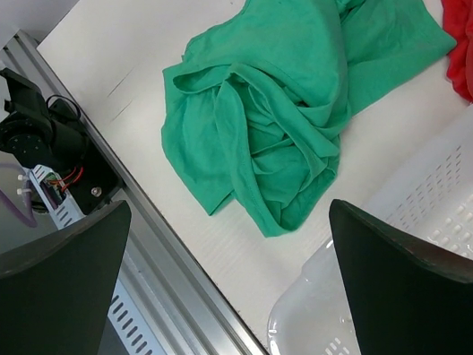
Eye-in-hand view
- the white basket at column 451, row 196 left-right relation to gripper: right
